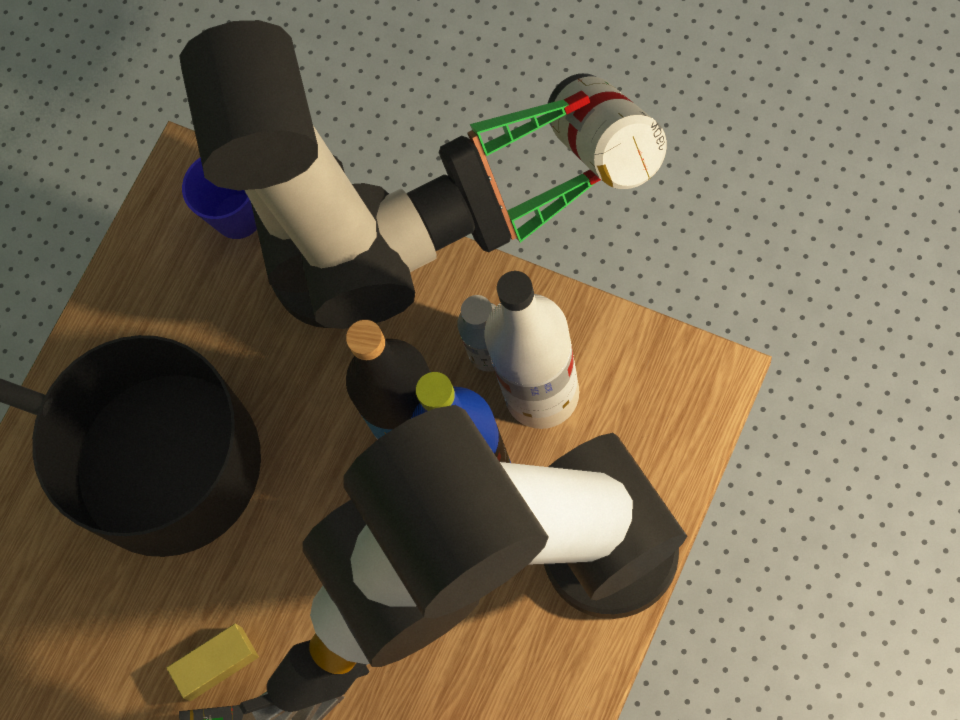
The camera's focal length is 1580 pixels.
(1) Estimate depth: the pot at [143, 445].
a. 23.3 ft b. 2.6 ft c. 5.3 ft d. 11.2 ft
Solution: c
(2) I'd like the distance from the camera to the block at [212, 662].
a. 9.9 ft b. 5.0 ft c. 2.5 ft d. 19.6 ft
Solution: b
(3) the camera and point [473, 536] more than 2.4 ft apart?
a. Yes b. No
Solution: a
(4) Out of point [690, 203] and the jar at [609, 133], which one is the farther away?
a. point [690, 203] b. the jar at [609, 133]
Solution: a
